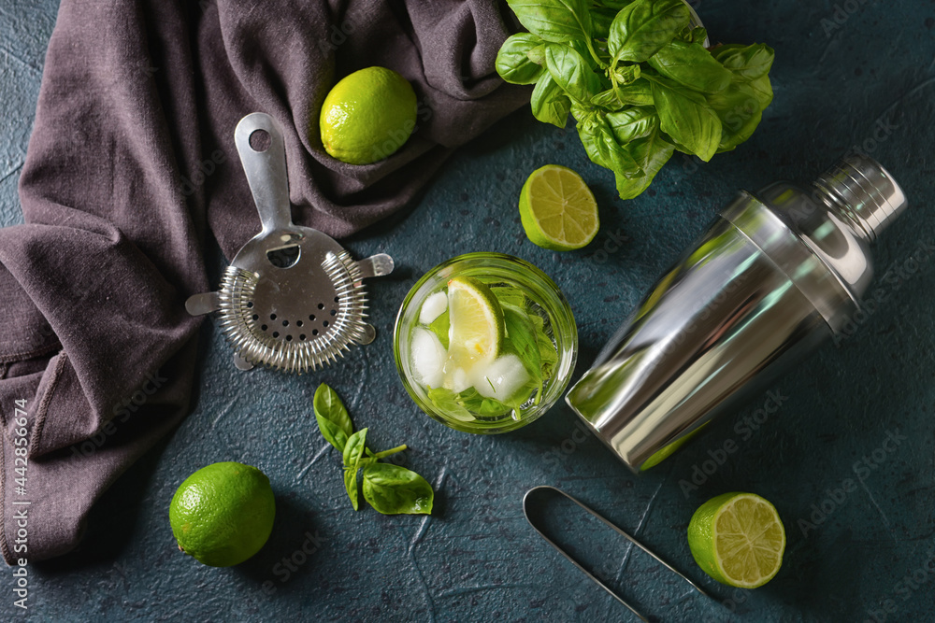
sensor-to-green lime at (222,514) distance - 18.3 inches
the cocktail strainer at (288,276) grasp width - 4.5 inches
est. length of the stainless steel shaker at (737,309) - 7.5 inches
